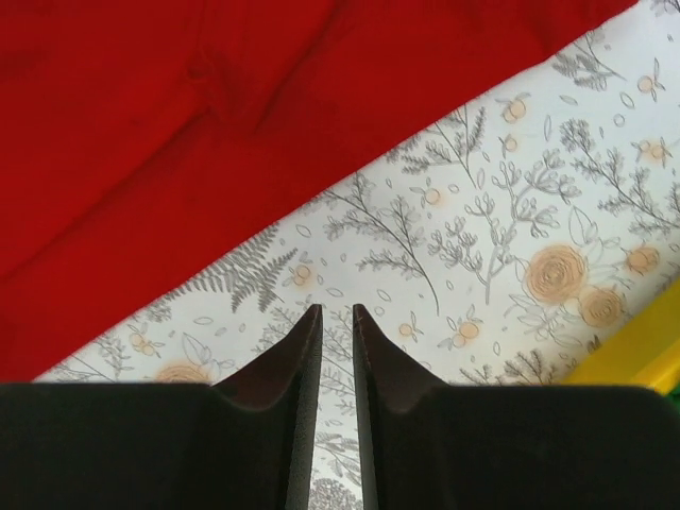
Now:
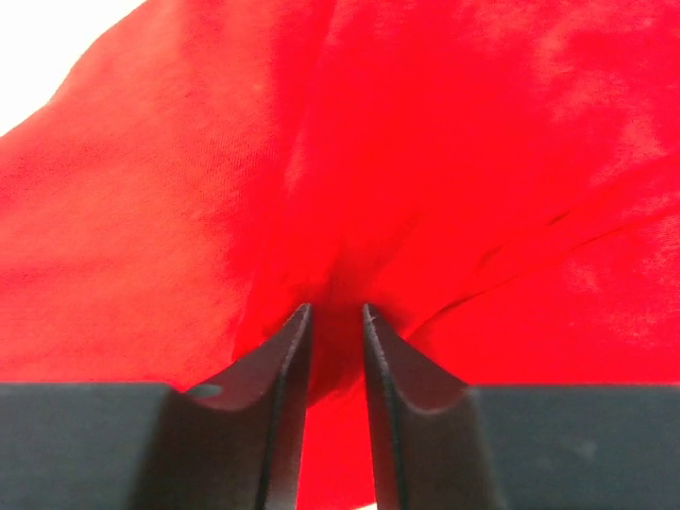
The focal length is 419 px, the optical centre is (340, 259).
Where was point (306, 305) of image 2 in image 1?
moved
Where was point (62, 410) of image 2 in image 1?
on the gripper
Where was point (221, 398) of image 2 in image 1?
on the gripper
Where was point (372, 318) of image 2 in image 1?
on the gripper
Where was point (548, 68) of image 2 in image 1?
out of view
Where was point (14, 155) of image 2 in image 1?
out of view
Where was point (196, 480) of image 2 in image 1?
on the gripper
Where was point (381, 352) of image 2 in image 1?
on the gripper
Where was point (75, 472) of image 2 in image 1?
on the gripper
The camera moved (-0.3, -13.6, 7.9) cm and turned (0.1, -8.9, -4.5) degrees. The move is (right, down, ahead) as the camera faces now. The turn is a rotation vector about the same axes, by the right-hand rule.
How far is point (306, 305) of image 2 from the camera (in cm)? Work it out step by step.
In image 1: it moved, so can't triangulate
Estimated depth: about 14.0 cm
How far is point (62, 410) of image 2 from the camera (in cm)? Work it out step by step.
In image 1: it moves with the camera, so can't triangulate
Estimated depth: about 3.3 cm
